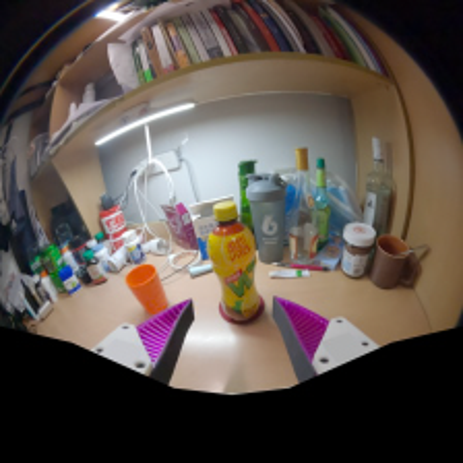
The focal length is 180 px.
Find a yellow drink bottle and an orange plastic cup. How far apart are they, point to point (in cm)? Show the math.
Yellow drink bottle: at (232, 244), depth ~ 22.0 cm
Orange plastic cup: at (145, 284), depth ~ 30.5 cm
Offset in the image plane ~ 18.6 cm
Depth offset = 30.5 - 22.0 = 8.5 cm
Straight-line distance = sqrt(offset in the image plane**2 + depth offset**2) = sqrt(18.6**2 + 8.5**2) = 20.5 cm
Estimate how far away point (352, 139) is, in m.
0.498
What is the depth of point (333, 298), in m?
0.309
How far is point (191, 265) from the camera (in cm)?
47.1
